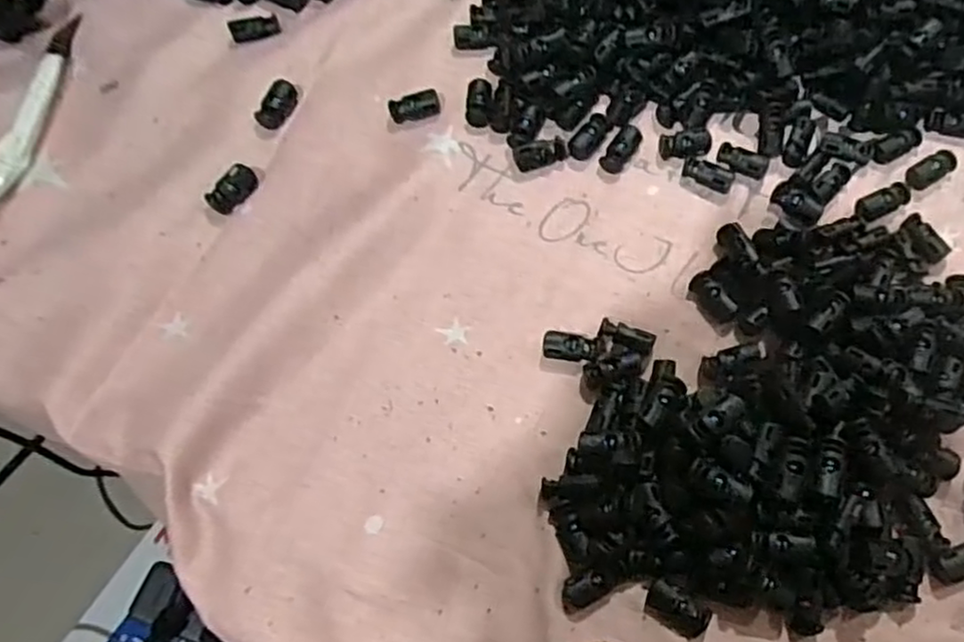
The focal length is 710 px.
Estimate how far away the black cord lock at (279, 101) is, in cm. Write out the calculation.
Opposite edges: (292, 83), (262, 128)
Actual size: about 3.0 cm
Apparent size = sqrt((292 - 262)^2 + (128 - 83)^2) = 54 px
Depth = focal length * actual size / apparent size = 710 * 3.0 / 54 = 39.4 cm
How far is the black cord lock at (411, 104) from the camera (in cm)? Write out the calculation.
Opposite edges: (389, 115), (441, 99)
Actual size: about 3.0 cm
Apparent size = sqrt((441 - 389)^2 + (115 - 99)^2) = 54 px
Depth = focal length * actual size / apparent size = 710 * 3.0 / 54 = 39.4 cm
